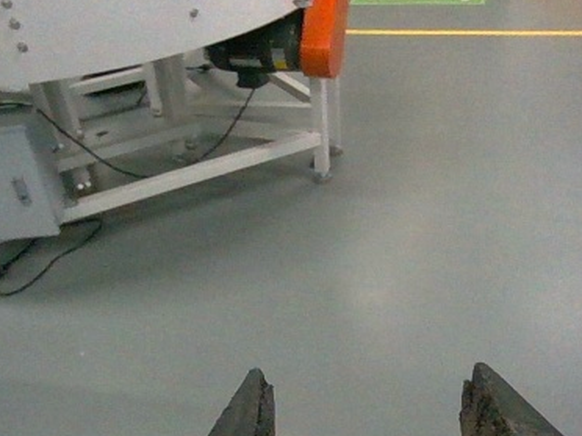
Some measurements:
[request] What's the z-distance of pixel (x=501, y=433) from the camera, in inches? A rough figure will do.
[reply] Roughly 3in from the viewpoint.
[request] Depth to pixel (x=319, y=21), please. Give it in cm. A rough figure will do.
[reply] That's 177cm.
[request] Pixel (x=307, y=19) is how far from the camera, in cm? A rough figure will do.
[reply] It's roughly 178cm from the lens.
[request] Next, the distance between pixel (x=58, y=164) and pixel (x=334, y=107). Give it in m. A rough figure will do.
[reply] Approximately 0.95m.
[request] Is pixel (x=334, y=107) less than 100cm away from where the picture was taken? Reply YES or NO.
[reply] NO
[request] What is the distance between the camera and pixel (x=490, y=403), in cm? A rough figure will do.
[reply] 8cm or so.
